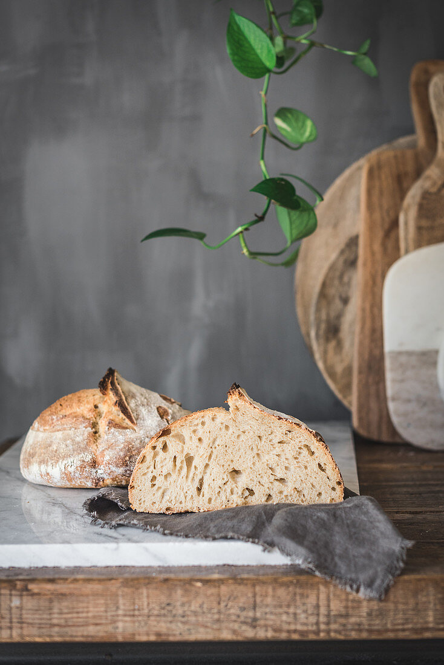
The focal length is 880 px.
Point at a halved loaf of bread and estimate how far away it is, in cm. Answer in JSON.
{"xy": [234, 461], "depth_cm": 87.0}
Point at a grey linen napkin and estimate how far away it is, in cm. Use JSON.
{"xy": [288, 530], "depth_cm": 77.8}
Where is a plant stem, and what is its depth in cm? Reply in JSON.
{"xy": [264, 129], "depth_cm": 108.5}
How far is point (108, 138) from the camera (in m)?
1.385
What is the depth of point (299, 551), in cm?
75.8
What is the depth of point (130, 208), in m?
1.387
